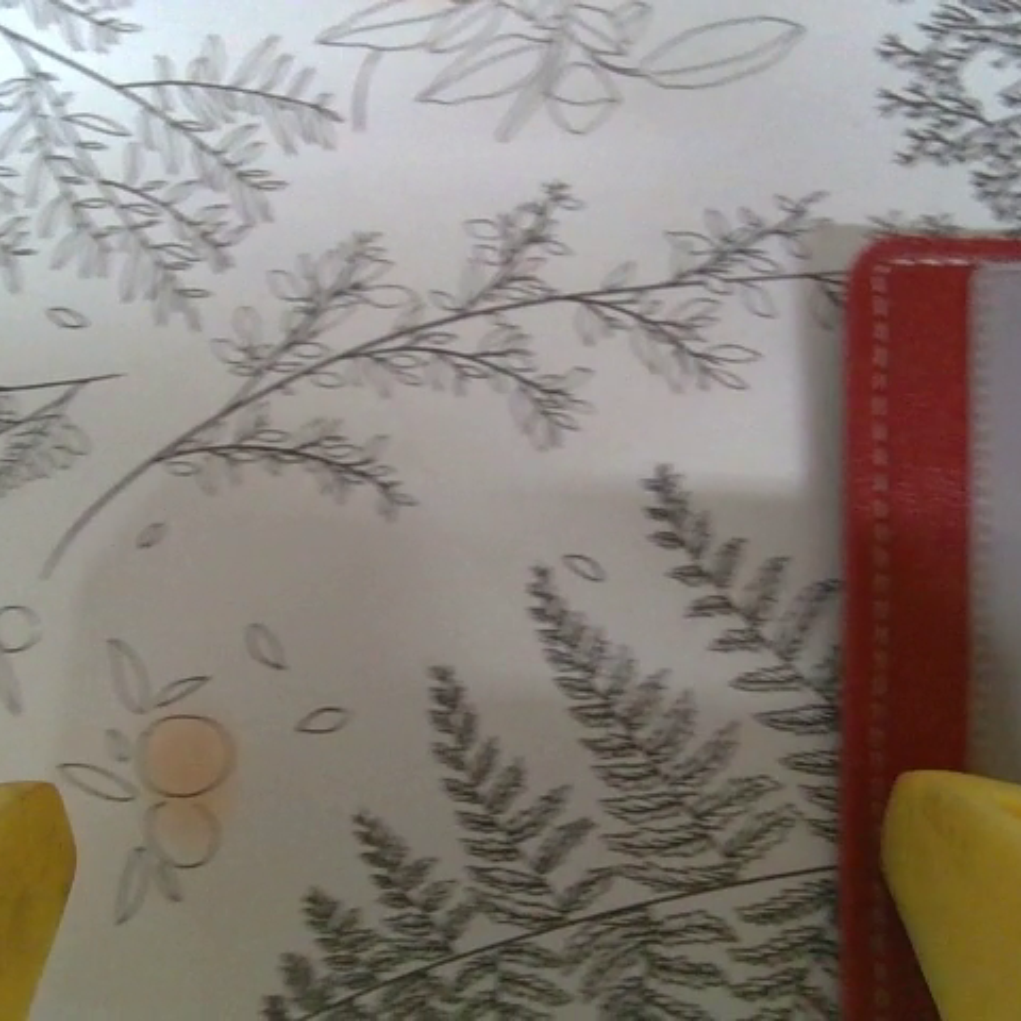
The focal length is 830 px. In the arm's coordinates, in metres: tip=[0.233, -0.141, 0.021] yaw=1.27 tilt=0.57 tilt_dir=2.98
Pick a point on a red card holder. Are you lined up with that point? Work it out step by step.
Red card holder: at (907, 477)
Going straight down, the gripper lands at: (485, 793)
Offset right in the picture ≈ 0.052 m
Offset up in the picture ≈ 0.038 m
Picture right, in the arm's axes = (cos(yaw), sin(yaw)) = (cos(1.27), sin(1.27)) = (0.296, 0.955)
Picture up, in the arm's axes = (-sin(yaw), cos(yaw)) = (-0.955, 0.296)
Move = offset right × picture right + offset up × picture up = 0.052 × (0.296, 0.955) + 0.038 × (-0.955, 0.296) = (-0.021, 0.061) m
Goal = tip + move = (0.233, -0.141) + (-0.021, 0.061) = (0.212, -0.080) m
Distance to move = √((-0.021)² + 0.061²) = 0.065 m
Lined up (within 0.02 m)? 0.065 ≥ 0.02, so no
